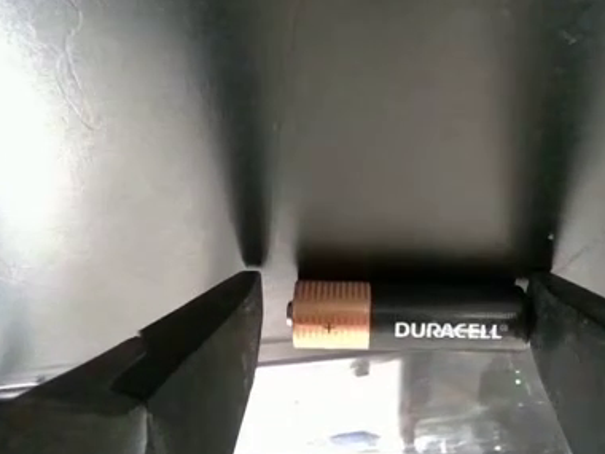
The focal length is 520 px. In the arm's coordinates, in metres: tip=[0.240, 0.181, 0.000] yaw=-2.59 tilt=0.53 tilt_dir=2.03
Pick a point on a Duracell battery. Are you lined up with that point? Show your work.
Duracell battery: pixel (346, 314)
Going straight down, the gripper lands at: (390, 294)
Error right in the image ≈ -0.009 m
Error up in the image ≈ -0.001 m
Image right, in the arm's axes = (cos(yaw), sin(yaw)) = (cos(-2.59), sin(-2.59)) = (-0.852, -0.524)
Image up, in the arm's axes = (-sin(yaw), cos(yaw)) = (0.524, -0.852)
Move = error right × image right + error up × image up = -0.009 × (-0.852, -0.524) + (-0.001) × (0.524, -0.852) = (0.007, 0.006) m
Goal = tip + move = (0.240, 0.181) + (0.007, 0.006) = (0.247, 0.187) m
Length of the move = √(0.007² + 0.006²) = 0.009 m
Lined up (within 0.02 m)? 0.009 < 0.02, so yes
